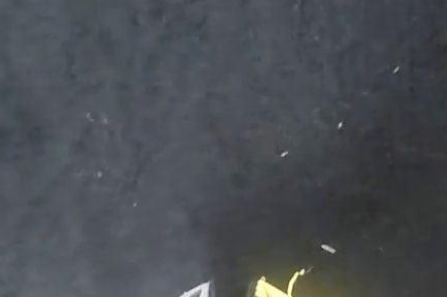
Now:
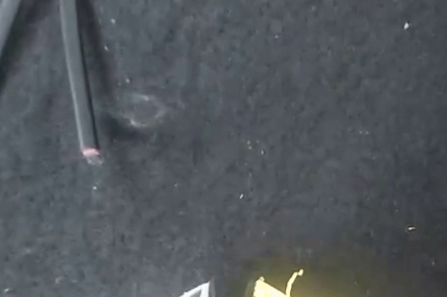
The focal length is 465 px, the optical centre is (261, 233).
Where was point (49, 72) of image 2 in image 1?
out of view
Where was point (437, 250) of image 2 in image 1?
[317, 169]
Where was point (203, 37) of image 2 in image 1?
[5, 20]
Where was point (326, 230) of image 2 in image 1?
[198, 183]
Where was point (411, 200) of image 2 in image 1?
[275, 125]
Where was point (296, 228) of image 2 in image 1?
[167, 190]
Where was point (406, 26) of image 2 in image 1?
out of view
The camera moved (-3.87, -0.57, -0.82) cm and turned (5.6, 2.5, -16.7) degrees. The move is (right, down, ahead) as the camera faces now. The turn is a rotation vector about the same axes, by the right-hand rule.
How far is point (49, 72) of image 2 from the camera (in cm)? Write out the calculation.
Same point in image 1: out of view, so can't triangulate
Estimated depth ≈ 13.3 cm
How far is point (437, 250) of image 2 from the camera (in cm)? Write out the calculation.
Same point in image 1: (317, 169)
Lens distortion: small
With the camera's turn undone = (317, 169) rotated by (-5.6, -2.5, 16.7) degrees = (306, 230)
Disparity in x = 306 - 437 = -131 px
Pixels from centre = 306 - 261 = 45 px
Depth = (focal length × move right - pixels from centre × move ahead) / disparity = (465 × (-3.87) - 45 × (-0.82)) / (-131) = (-1799.55 - (-36.9)) / (-131) = -1762.65 / (-131) = 13.5 cm
